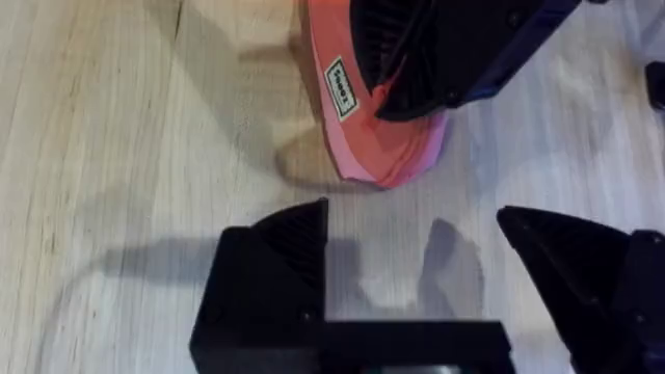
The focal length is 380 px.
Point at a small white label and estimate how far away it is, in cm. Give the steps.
Position in the image: (340, 88)
Edge pixels: (331, 65), (350, 115)
Size in pixels = √((350 − 331)² + (115 − 65)²) = 53 px
Actual size ≈ 3.7 cm
Depth = focal length × actual size ÷ size in pixels = 380 × 3.7 ÷ 53 = 26.5 cm
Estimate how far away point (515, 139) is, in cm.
30.9
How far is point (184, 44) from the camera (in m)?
0.275
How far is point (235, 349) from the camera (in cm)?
11.0
